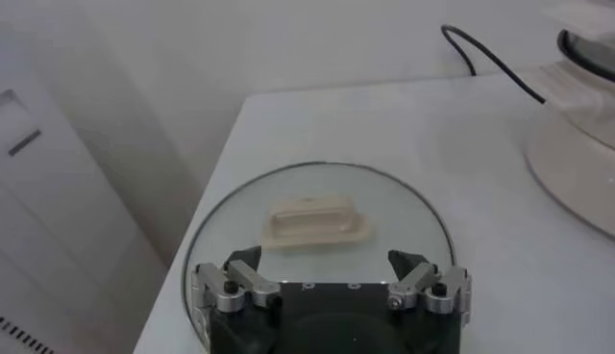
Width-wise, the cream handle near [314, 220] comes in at 47 millimeters.
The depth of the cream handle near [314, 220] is 315 millimeters.
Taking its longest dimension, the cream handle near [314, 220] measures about 103 millimeters.
